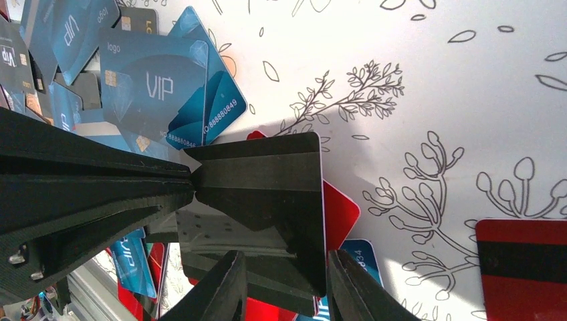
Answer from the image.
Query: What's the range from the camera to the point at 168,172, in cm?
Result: Around 12.9 cm.
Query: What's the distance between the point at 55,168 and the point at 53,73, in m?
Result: It comes to 0.157 m.
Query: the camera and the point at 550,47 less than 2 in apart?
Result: no
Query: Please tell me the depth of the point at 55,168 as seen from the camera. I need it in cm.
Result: Looks like 10.2 cm.
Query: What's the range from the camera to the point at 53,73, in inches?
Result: Approximately 8.3 in.
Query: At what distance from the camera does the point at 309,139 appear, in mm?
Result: 100 mm.
